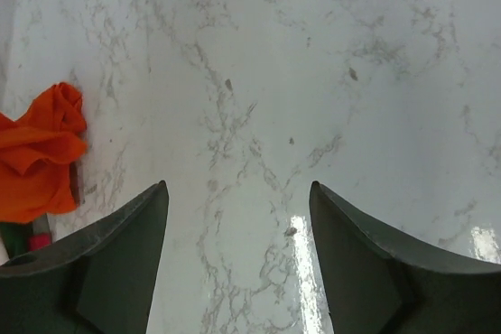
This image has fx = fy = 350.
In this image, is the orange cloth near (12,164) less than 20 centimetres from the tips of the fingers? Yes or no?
No
